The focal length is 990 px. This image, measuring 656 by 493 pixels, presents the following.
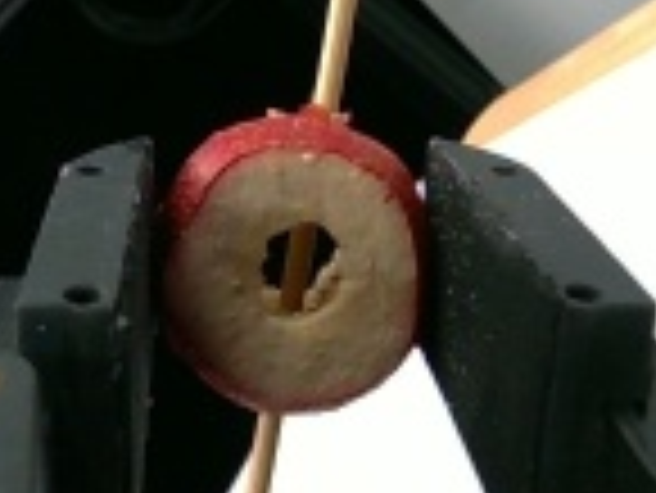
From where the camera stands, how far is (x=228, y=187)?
0.346ft

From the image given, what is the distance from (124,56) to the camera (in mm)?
1406

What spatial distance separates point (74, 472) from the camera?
7.6 centimetres

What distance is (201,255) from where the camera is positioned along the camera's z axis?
10.6 centimetres

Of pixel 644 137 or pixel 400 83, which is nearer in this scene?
pixel 644 137

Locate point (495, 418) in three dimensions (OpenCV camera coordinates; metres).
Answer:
(0.014, 0.015, 0.091)

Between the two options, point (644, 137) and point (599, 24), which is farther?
point (599, 24)

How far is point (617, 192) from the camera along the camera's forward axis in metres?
0.381

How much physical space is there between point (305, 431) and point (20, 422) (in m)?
0.444

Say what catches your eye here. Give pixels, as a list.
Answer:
- cored red fruit slice (296,282)

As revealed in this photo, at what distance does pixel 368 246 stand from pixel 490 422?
2.4 cm

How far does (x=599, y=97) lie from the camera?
45.5 cm

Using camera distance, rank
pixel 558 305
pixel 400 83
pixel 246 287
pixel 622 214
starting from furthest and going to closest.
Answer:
pixel 400 83 > pixel 622 214 > pixel 246 287 > pixel 558 305

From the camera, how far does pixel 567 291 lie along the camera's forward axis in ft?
0.258

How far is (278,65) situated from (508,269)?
4.799 ft

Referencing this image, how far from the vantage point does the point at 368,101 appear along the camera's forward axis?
154.8 centimetres

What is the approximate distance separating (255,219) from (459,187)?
0.073 feet

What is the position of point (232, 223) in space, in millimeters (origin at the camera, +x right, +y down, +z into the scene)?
(-10, -3, 106)
